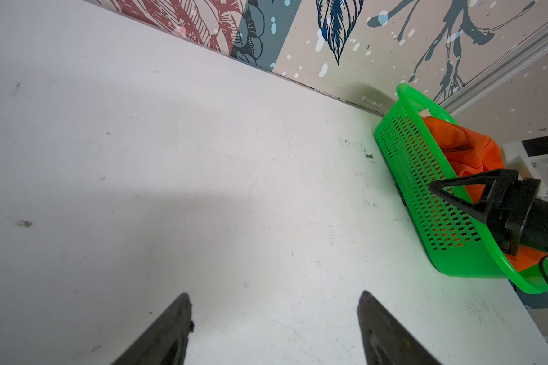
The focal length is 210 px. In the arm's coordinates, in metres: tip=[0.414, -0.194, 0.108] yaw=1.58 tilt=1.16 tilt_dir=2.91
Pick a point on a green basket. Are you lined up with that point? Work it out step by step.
Green basket: pixel (464, 251)
Spot straight below the gripper: (211, 320)
Error right in the image ≈ 0.340 m
Error up in the image ≈ 0.086 m
Image right, in the arm's axes = (cos(yaw), sin(yaw)) = (cos(1.58), sin(1.58)) = (-0.009, 1.000)
Image up, in the arm's axes = (-sin(yaw), cos(yaw)) = (-1.000, -0.009)
Move = error right * image right + error up * image up = 0.340 * (-0.009, 1.000) + 0.086 * (-1.000, -0.009) = (-0.089, 0.339) m
Goal = tip + move = (0.414, -0.194) + (-0.089, 0.339) = (0.325, 0.145) m
Distance to move = sqrt((-0.089)^2 + 0.339^2) = 0.350 m
Lined up (within 0.02 m)? 0.350 >= 0.02, so no
